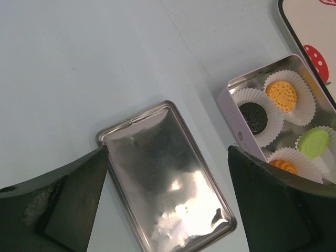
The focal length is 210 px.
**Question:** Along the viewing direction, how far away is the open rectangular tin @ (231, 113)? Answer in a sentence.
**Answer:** Along the camera's viewing axis, the open rectangular tin @ (231, 113) is 27.3 cm out.

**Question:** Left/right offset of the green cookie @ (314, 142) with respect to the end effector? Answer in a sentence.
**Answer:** The lateral offset of the green cookie @ (314, 142) from the gripper fingertips is 19.6 cm to the right.

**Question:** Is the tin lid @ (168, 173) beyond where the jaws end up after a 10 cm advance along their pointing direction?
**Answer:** no

